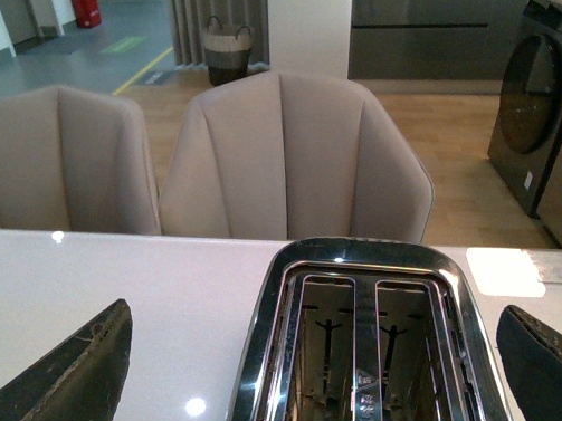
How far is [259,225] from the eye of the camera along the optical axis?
89.4 centimetres

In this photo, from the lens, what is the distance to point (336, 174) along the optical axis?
88.5cm

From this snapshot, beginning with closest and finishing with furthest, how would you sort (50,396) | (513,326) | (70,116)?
(50,396), (513,326), (70,116)

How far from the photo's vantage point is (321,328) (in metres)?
0.37

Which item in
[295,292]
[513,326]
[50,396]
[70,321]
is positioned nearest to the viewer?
[50,396]

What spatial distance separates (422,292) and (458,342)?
5.2 cm

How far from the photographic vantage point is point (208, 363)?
20.04 inches

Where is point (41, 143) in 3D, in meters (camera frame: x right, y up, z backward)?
(-0.452, 0.127, -0.835)

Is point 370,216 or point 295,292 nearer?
point 295,292

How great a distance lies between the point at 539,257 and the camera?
2.163 ft

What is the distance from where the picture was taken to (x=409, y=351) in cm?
36.1

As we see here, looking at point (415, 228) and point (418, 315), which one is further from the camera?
point (415, 228)

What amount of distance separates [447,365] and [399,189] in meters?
0.59

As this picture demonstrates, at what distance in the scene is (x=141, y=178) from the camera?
30.13 inches

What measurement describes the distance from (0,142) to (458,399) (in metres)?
0.89

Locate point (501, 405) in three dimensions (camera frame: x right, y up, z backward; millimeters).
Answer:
(121, -108, -242)

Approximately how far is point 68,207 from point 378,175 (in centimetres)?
60.0

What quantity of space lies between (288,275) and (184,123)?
0.55 m

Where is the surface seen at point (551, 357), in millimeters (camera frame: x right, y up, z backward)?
(50, -27, -82)

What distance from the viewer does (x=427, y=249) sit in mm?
359

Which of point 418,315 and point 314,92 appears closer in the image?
point 418,315

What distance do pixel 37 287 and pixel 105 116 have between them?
1.088 feet

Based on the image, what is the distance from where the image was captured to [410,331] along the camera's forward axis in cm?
35.1
